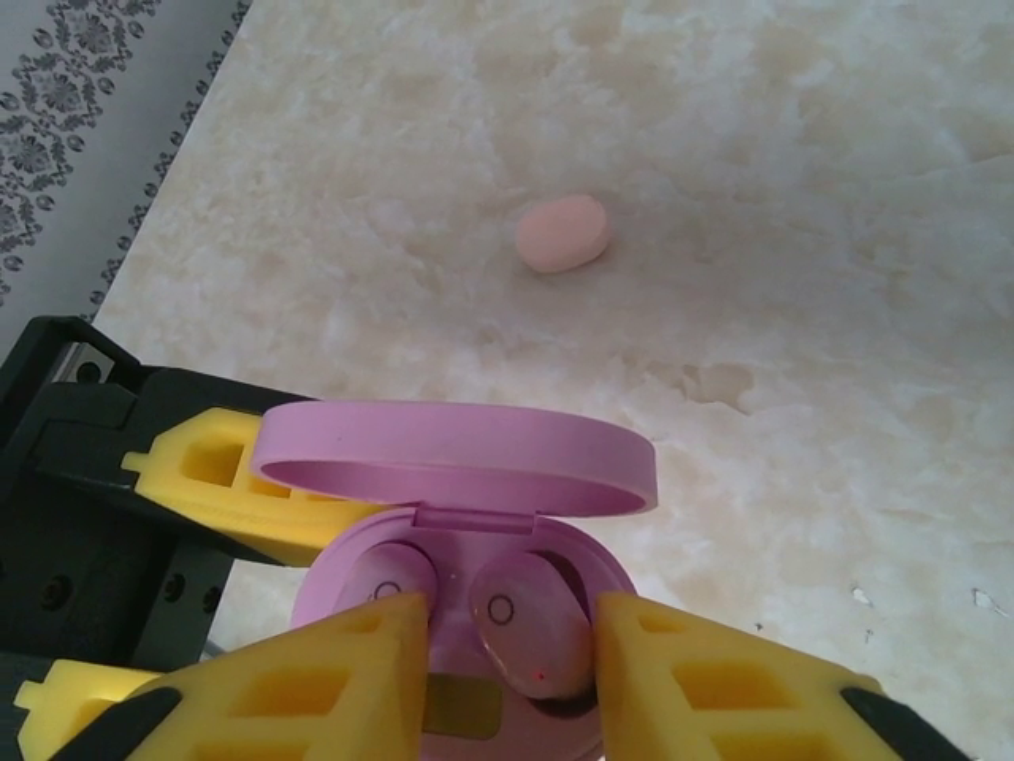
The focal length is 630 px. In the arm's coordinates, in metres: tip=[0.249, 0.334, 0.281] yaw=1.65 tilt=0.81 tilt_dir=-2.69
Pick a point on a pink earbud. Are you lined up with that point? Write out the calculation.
Pink earbud: pixel (536, 622)
Where the gripper would land, going straight down: (511, 622)
Gap right in the picture ≈ 0.004 m
Gap up in the picture ≈ 0.001 m
Picture right, in the arm's axes = (cos(yaw), sin(yaw)) = (cos(1.65), sin(1.65)) = (-0.079, 0.997)
Picture up, in the arm's axes = (-sin(yaw), cos(yaw)) = (-0.997, -0.079)
Move = gap right × picture right + gap up × picture up = 0.004 × (-0.079, 0.997) + 0.001 × (-0.997, -0.079) = (-0.001, 0.004) m
Goal = tip + move = (0.249, 0.334) + (-0.001, 0.004) = (0.248, 0.338) m
Length of the move = √((-0.001)² + 0.004²) = 0.004 m
Lined up (within 0.02 m)? 0.004 < 0.02, so yes
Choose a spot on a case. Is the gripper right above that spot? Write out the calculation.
Case: pixel (460, 460)
Where the gripper would land, going straight down: (511, 622)
Gap right in the picture ≈ -0.001 m
Gap up in the picture ≈ 0.022 m
Picture right, in the arm's axes = (cos(yaw), sin(yaw)) = (cos(1.65), sin(1.65)) = (-0.079, 0.997)
Picture up, in the arm's axes = (-sin(yaw), cos(yaw)) = (-0.997, -0.079)
Move = gap right × picture right + gap up × picture up = -0.001 × (-0.079, 0.997) + 0.022 × (-0.997, -0.079) = (-0.022, -0.003) m
Goal = tip + move = (0.249, 0.334) + (-0.022, -0.003) = (0.227, 0.331) m
Length of the move = √((-0.022)² + (-0.003)²) = 0.022 m
Lined up (within 0.02 m)? 0.022 ≥ 0.02, so no
